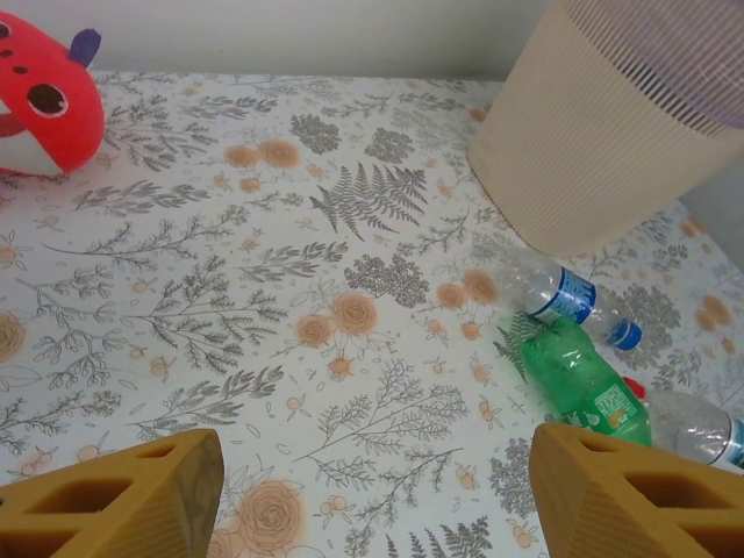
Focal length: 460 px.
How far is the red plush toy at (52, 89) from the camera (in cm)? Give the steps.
Physical size ≈ 10.1 cm
Opposite edges: (52, 38), (52, 174)
Size in pixels = 174 - 38 = 136 px
Depth = focal length · physical size / size in pixels = 460 · 10.1 / 136 = 34.2 cm
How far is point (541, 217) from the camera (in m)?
0.504
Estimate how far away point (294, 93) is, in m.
0.538
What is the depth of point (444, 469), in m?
0.358
